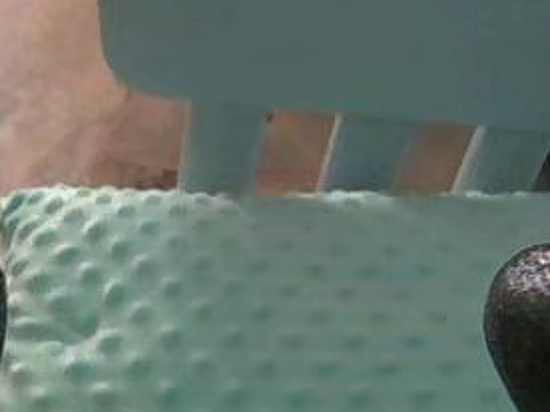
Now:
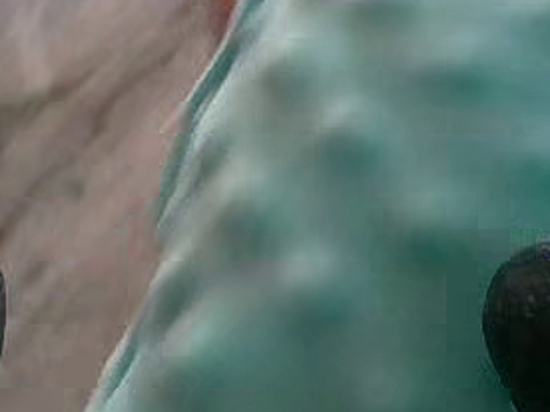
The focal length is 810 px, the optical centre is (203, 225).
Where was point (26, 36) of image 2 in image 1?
out of view
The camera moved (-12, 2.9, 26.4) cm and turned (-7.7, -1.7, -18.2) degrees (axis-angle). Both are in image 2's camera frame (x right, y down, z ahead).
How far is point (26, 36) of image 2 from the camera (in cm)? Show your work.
In image 1: out of view, so can't triangulate
Depth by eye ≈ 68.0 cm
